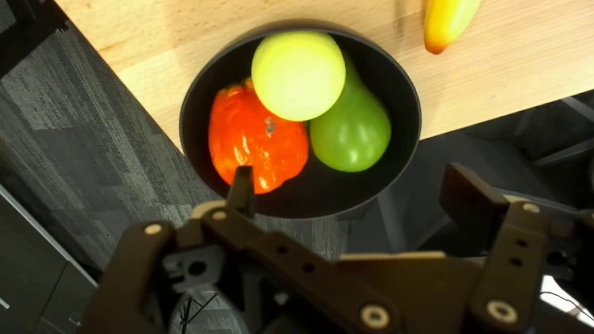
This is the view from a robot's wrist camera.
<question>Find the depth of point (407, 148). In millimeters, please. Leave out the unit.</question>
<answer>239</answer>
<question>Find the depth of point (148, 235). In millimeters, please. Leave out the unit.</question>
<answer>100</answer>
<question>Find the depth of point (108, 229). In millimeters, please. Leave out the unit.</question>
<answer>1713</answer>
